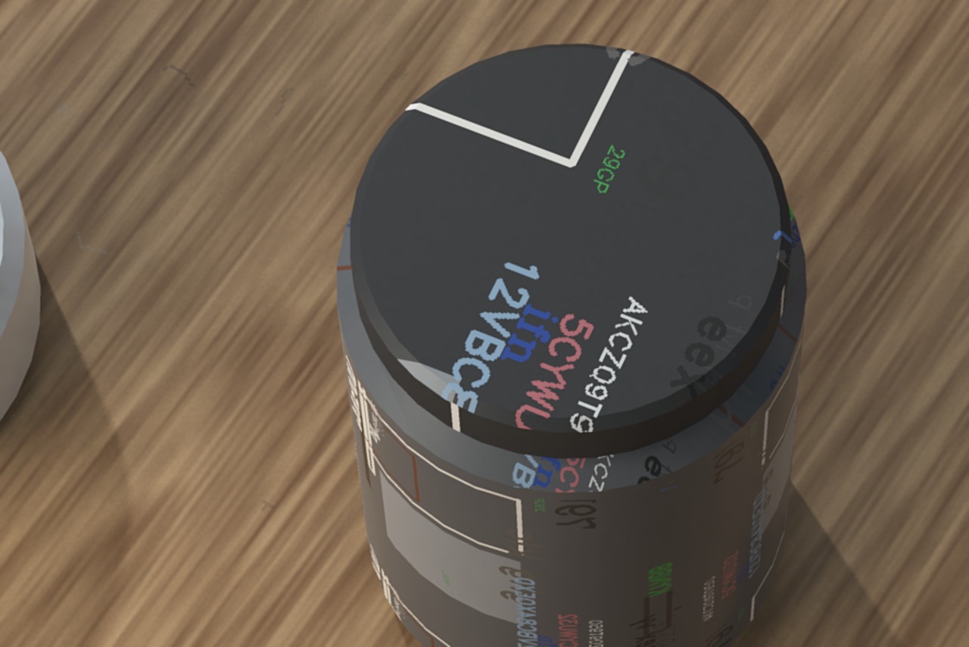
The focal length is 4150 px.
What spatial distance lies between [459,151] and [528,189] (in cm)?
1.5

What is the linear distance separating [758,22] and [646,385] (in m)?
0.205

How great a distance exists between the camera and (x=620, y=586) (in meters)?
0.801

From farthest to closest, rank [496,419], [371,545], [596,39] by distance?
[596,39]
[371,545]
[496,419]

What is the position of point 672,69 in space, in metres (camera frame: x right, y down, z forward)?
(0.035, -0.048, 0.778)

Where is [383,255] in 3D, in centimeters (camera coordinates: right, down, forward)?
(-1.9, -1.2, 76.1)

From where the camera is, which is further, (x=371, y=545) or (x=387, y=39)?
(x=387, y=39)

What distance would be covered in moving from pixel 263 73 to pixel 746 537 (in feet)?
0.597

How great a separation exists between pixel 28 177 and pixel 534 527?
19.6cm

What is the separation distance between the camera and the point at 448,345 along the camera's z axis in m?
0.752

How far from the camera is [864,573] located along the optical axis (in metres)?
0.872

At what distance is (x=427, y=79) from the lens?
3.050ft

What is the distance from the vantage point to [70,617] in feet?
2.862

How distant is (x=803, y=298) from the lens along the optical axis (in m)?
0.777

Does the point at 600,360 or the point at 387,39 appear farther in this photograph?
the point at 387,39

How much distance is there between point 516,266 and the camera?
759mm

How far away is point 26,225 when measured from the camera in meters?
0.891
